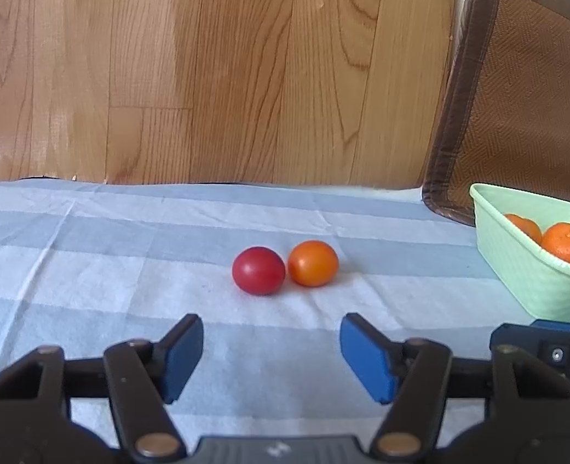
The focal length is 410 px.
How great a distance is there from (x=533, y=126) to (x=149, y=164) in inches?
18.29

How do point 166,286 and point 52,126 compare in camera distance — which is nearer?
point 166,286

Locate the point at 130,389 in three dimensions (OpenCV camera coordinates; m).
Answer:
(-0.032, 0.032, 0.075)

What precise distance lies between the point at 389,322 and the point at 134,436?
0.632 feet

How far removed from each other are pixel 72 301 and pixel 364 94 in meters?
0.344

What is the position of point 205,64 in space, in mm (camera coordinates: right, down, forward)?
(-77, -162, 369)

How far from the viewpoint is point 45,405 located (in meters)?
0.063

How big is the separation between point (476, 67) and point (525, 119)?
0.108 meters

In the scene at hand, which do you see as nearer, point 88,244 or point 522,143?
point 88,244

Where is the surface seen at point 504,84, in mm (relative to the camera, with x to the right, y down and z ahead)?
(259, -173, 409)

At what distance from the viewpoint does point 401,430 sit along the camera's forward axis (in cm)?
6.3

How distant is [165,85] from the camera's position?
1.214 ft

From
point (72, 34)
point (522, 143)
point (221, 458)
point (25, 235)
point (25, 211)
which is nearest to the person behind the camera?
point (221, 458)

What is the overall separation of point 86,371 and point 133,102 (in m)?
0.347

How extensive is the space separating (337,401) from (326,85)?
323 millimetres

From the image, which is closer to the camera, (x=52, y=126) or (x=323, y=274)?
(x=323, y=274)

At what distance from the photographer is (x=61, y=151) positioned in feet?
1.223

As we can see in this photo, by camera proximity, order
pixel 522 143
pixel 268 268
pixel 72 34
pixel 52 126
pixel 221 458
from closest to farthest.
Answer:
pixel 221 458, pixel 268 268, pixel 72 34, pixel 52 126, pixel 522 143

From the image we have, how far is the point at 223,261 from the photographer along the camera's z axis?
0.886 feet

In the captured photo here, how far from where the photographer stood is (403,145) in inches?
17.47

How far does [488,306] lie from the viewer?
258mm

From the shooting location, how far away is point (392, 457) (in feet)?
0.186

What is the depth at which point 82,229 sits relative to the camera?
0.927 feet
